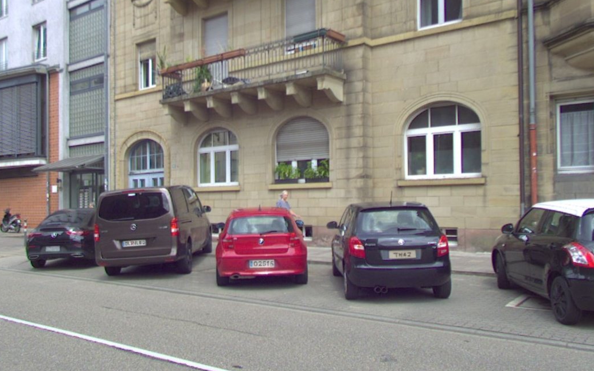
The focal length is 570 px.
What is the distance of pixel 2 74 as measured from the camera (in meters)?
25.2

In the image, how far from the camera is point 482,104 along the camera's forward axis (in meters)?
14.1

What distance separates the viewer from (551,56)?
13.2 m

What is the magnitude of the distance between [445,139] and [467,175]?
4.05ft

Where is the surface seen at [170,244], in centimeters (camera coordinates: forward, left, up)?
(1136, 257, -116)

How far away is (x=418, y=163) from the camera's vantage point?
15.6 metres

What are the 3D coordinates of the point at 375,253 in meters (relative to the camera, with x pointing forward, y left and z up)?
(8.76, -1.16, -0.98)

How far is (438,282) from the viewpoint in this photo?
8688 mm

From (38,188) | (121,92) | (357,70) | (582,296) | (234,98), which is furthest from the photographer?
(38,188)

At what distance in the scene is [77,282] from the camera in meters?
11.7

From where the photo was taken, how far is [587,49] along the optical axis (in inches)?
487

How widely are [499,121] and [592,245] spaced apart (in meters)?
6.99

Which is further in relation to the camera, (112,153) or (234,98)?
(112,153)

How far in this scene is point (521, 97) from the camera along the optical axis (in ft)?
44.6

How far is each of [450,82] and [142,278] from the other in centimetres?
865

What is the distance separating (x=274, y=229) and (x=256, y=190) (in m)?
6.05

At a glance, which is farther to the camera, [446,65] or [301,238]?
[446,65]

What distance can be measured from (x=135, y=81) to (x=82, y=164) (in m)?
3.76

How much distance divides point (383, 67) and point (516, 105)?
3528mm

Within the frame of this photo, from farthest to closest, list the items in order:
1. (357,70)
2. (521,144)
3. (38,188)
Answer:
1. (38,188)
2. (357,70)
3. (521,144)

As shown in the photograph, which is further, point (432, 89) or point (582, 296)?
point (432, 89)

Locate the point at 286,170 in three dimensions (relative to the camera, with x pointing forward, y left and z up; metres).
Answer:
(16.78, 0.34, 0.42)

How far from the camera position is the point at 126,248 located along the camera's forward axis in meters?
11.4
